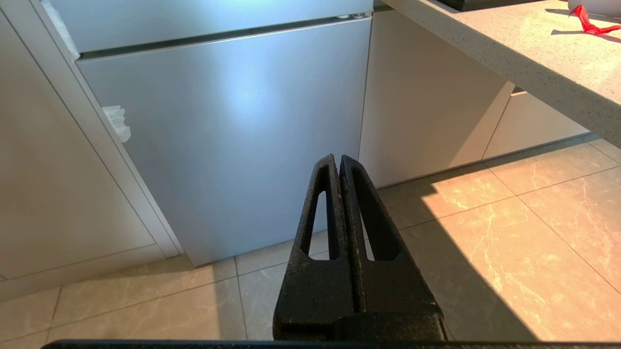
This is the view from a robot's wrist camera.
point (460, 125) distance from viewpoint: 117.1 cm
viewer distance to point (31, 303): 107.8 cm
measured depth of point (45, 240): 96.8 cm
